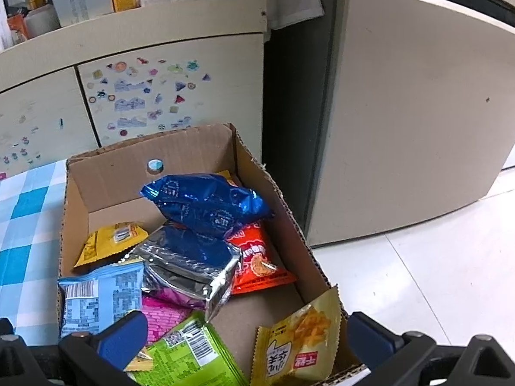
the blue packet near (204, 203) grasp width = 47 mm.
the cardboard box near (105, 179) to the blue packet near (204, 203) dist = 159 mm.
nearer of the cardboard box near (105, 179) and the blue packet near (204, 203) = The blue packet.
